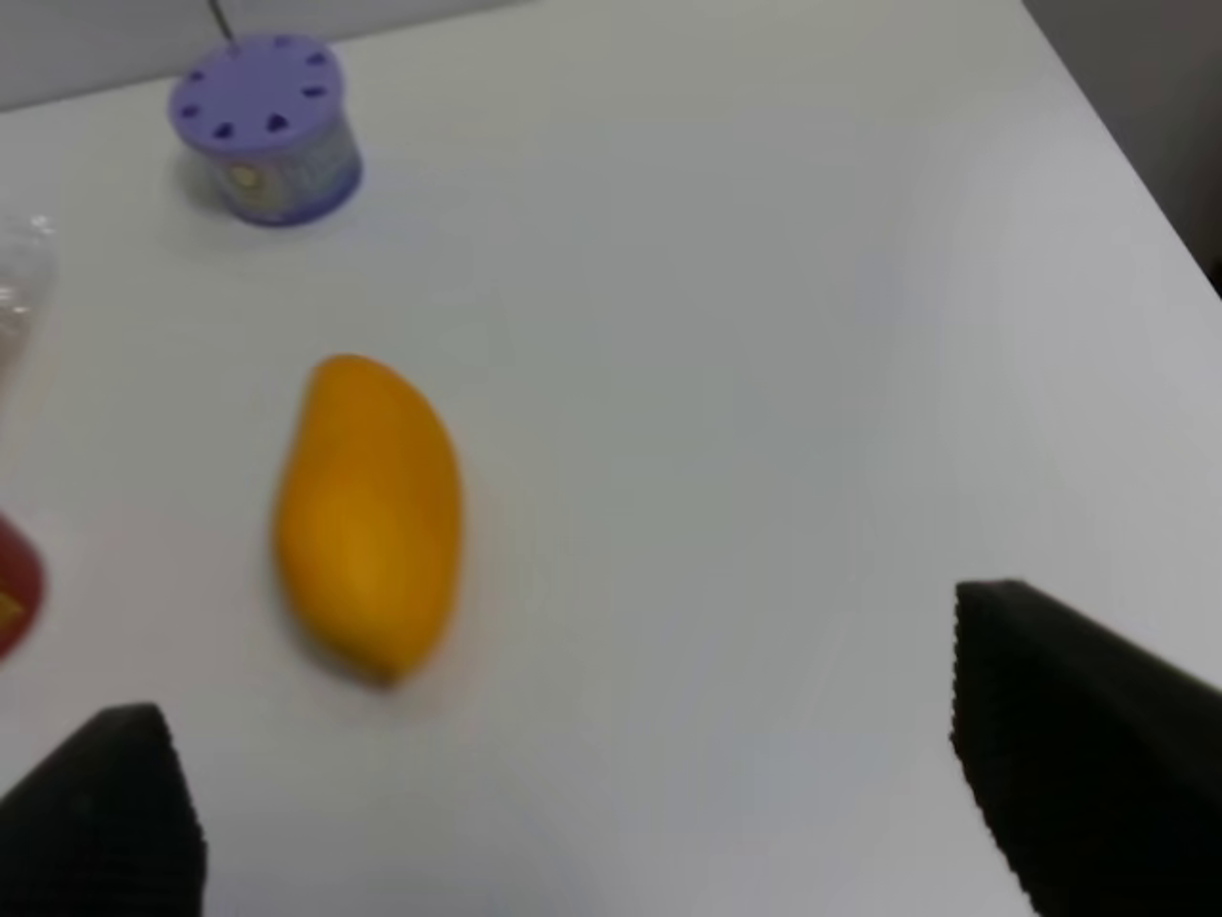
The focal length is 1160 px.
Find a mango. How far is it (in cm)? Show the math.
Pixel: (367, 535)
Edge pixels: (276, 503), (461, 534)
Size in pixels = sqrt((461 - 276)^2 + (534 - 503)^2) = 188 px
True size ≈ 6.4 cm
Distance = focal length * true size / size in pixels = 1160 * 6.4 / 188 = 39.5 cm
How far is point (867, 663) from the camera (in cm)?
41.0
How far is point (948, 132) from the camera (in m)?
0.58
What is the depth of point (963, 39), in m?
0.62
